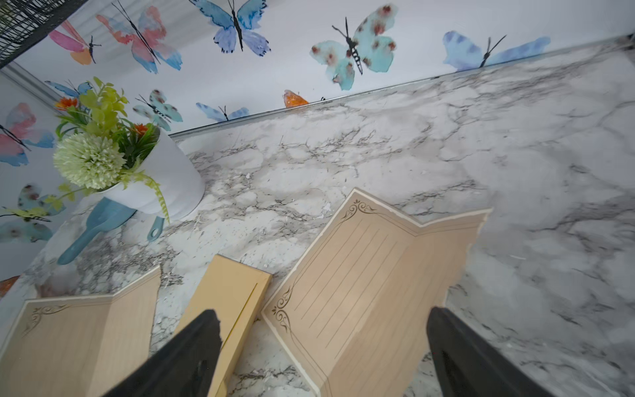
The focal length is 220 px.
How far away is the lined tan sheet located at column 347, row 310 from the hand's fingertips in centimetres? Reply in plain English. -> About 14.5 cm from the lined tan sheet located at column 347, row 310.
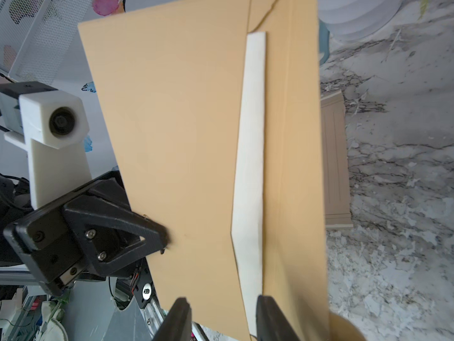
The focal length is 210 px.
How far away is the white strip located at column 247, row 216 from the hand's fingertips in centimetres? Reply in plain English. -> About 4.5 cm from the white strip located at column 247, row 216.
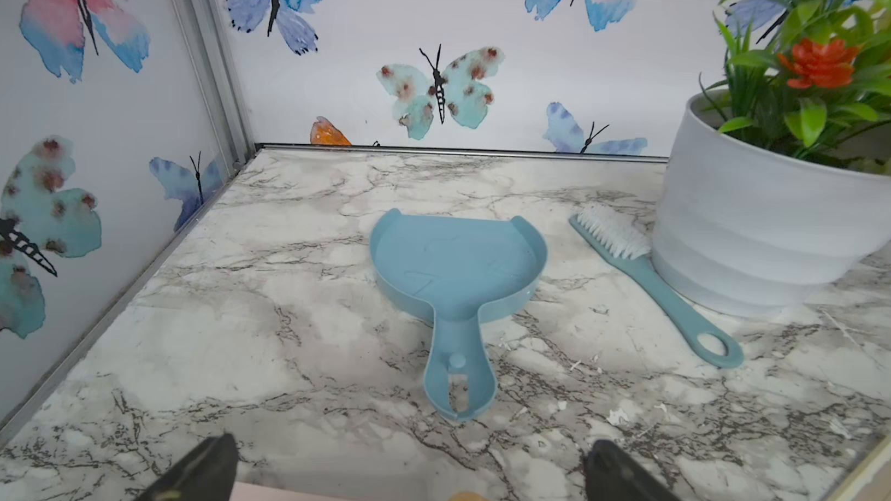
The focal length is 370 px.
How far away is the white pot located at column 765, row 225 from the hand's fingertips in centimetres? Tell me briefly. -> About 23.3 cm from the white pot.
